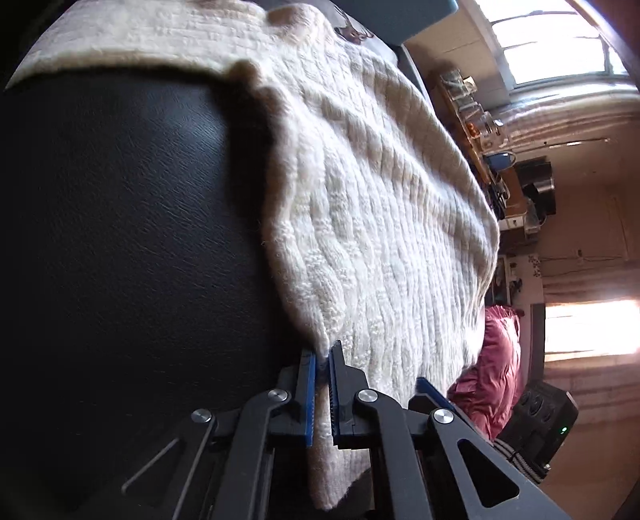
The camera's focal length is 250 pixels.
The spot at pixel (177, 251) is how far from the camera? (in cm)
It's roughly 11 cm from the lens.
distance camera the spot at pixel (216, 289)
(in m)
Around 0.12 m.
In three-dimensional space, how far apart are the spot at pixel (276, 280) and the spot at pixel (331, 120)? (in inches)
Just about 6 in.
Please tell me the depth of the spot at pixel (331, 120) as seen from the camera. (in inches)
Roughly 7 in.
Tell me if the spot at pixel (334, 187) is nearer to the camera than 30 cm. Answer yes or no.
Yes
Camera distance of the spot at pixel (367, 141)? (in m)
Somewhere near 0.20 m.
